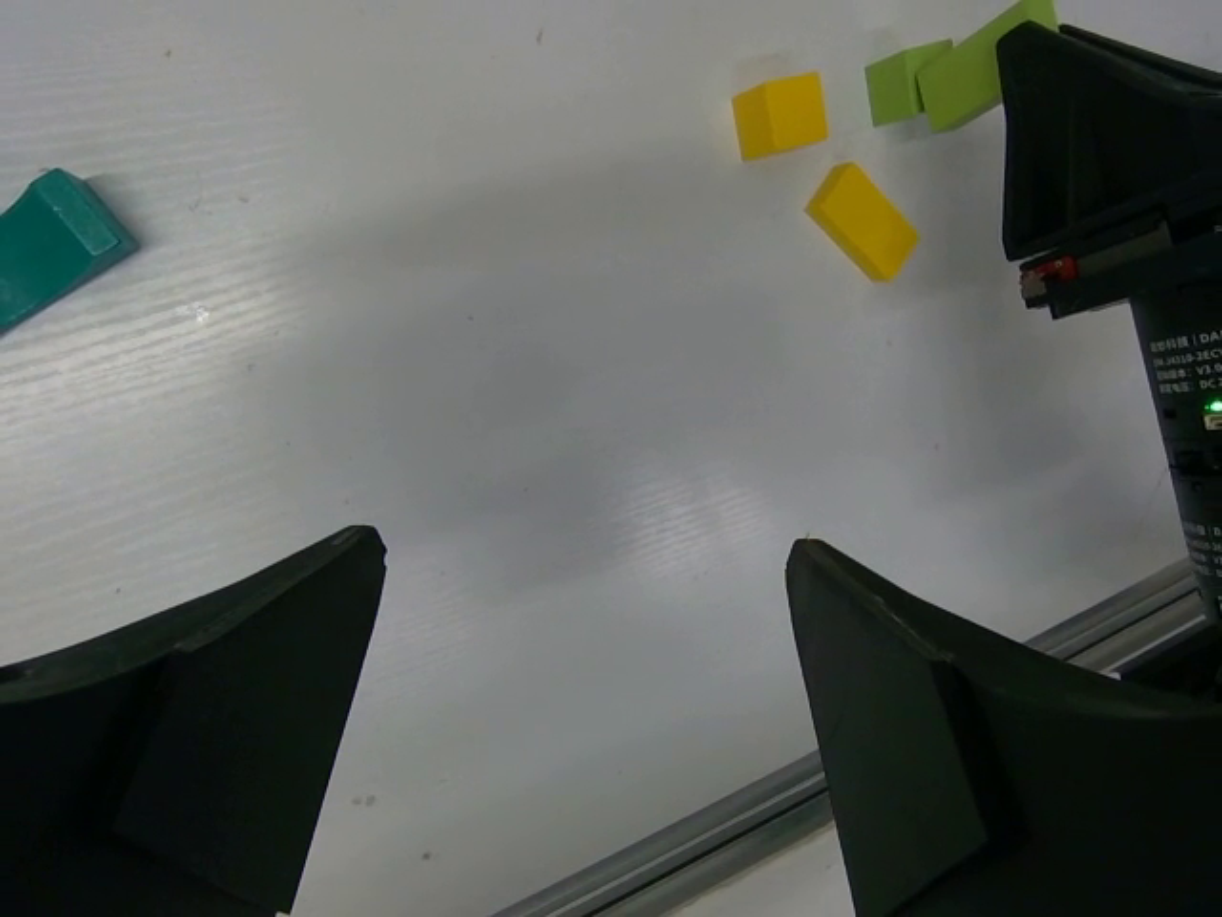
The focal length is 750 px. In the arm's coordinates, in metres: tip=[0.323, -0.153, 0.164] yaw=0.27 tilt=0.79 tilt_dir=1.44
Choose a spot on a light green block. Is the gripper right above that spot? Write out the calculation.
Light green block: at (898, 104)
Spot straight below the gripper: (452, 446)
Error right in the picture ≈ 0.185 m
Error up in the picture ≈ 0.139 m
Picture right, in the arm's axes = (cos(yaw), sin(yaw)) = (cos(0.27), sin(0.27)) = (0.964, 0.267)
Picture up, in the arm's axes = (-sin(yaw), cos(yaw)) = (-0.267, 0.964)
Move = error right × picture right + error up × picture up = 0.185 × (0.964, 0.267) + 0.139 × (-0.267, 0.964) = (0.141, 0.183) m
Target = tip + move = (0.323, -0.153) + (0.141, 0.183) = (0.464, 0.030) m
Distance to move = √(0.141² + 0.183²) = 0.231 m
Lined up (within 0.02 m)? 0.231 ≥ 0.02, so no
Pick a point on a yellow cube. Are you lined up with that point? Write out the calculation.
Yellow cube: at (850, 209)
Spot straight below the gripper: (452, 446)
Error right in the picture ≈ 0.169 m
Error up in the picture ≈ 0.096 m
Picture right, in the arm's axes = (cos(yaw), sin(yaw)) = (cos(0.27), sin(0.27)) = (0.964, 0.267)
Picture up, in the arm's axes = (-sin(yaw), cos(yaw)) = (-0.267, 0.964)
Move = error right × picture right + error up × picture up = 0.169 × (0.964, 0.267) + 0.096 × (-0.267, 0.964) = (0.137, 0.138) m
Target = tip + move = (0.323, -0.153) + (0.137, 0.138) = (0.460, -0.015) m
Distance to move = √(0.137² + 0.138²) = 0.194 m
Lined up (within 0.02 m)? 0.194 ≥ 0.02, so no
